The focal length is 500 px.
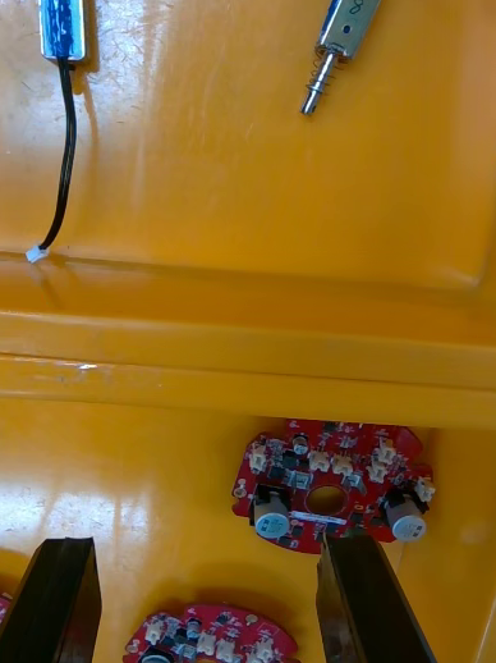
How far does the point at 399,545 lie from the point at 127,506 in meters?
0.142

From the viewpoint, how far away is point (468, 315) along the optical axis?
19.7 centimetres

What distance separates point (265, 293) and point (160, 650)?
0.666 ft

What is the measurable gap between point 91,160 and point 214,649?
0.805ft

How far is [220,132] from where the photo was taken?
0.654 ft

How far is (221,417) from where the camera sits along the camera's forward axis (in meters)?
0.237

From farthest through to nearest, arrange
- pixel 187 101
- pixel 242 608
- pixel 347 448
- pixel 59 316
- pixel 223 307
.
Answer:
pixel 242 608, pixel 347 448, pixel 187 101, pixel 223 307, pixel 59 316

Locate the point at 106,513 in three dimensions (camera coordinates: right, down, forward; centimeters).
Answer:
(-7.1, 9.1, 24.8)

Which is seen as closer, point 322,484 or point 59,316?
point 59,316

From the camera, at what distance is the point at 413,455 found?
0.238 meters

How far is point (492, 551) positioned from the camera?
0.203m

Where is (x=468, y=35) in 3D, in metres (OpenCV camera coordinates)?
(0.086, -0.116, 0.197)

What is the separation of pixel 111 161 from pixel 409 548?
0.236 m

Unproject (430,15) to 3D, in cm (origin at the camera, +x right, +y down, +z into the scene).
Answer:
(7.0, -12.2, 19.4)

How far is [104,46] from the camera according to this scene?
0.185 meters

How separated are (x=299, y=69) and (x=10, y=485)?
228 millimetres

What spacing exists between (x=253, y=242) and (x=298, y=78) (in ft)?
0.219

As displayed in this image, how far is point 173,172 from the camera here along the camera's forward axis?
0.202 meters

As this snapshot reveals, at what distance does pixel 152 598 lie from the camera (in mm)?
268

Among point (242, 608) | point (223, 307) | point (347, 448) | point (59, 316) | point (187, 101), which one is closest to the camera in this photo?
point (59, 316)

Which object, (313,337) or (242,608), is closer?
(313,337)

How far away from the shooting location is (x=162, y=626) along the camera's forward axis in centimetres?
25.7

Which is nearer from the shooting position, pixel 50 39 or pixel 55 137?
pixel 50 39
